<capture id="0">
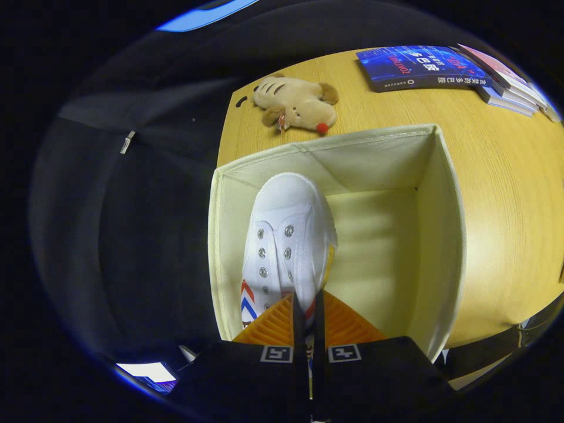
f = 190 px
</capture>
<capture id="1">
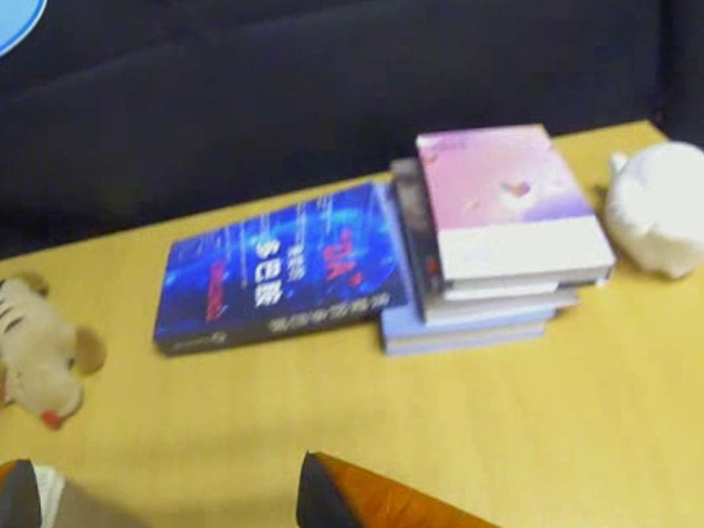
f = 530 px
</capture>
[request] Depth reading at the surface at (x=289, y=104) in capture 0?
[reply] 31.8 centimeters
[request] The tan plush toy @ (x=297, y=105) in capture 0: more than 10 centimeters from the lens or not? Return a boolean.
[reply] true
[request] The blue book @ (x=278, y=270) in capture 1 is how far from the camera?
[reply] 56.6 centimeters
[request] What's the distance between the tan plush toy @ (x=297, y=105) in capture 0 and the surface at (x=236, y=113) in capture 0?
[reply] 30.9 centimeters
